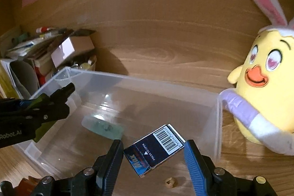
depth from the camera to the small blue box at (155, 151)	12 cm
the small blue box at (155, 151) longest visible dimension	5 cm
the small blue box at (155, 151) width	3 cm
